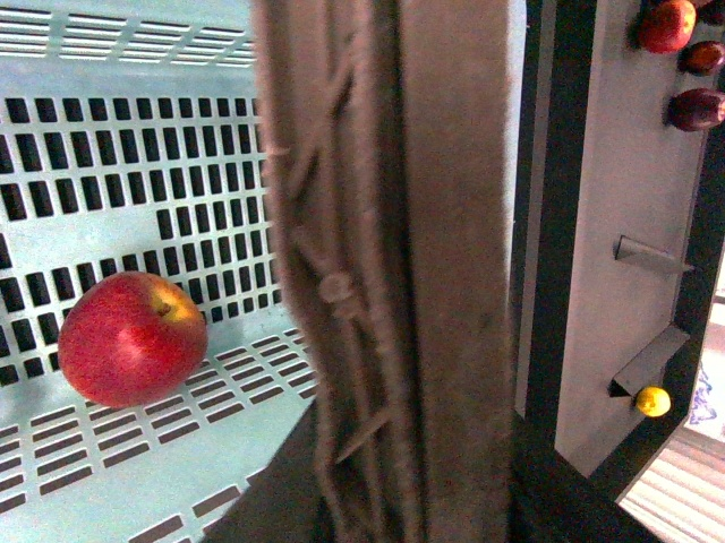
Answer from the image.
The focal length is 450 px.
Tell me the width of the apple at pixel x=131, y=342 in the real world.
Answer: ~8.3 cm
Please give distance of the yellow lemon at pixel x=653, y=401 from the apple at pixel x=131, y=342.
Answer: ~119.1 cm
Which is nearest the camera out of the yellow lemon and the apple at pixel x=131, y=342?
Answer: The apple
